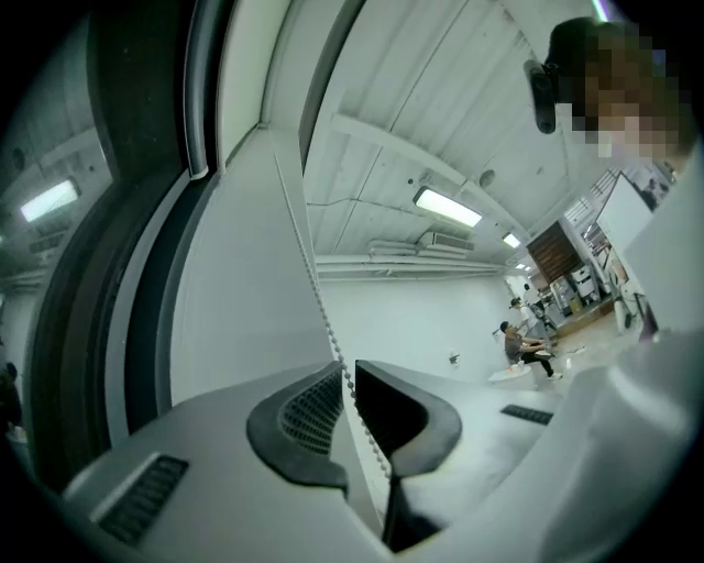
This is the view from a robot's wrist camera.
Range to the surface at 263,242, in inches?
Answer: 11.2
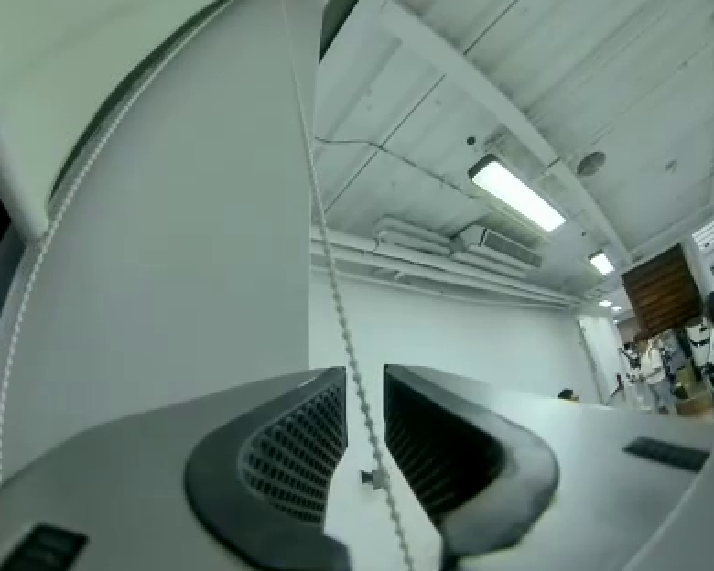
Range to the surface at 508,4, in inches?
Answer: 28.1
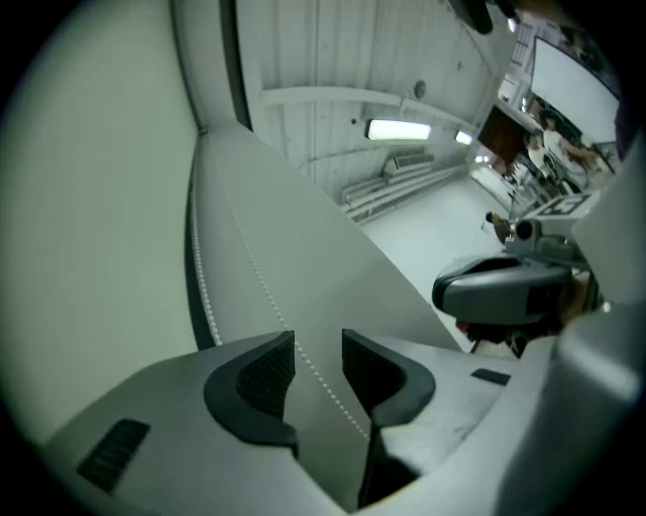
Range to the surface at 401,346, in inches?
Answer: 3.0
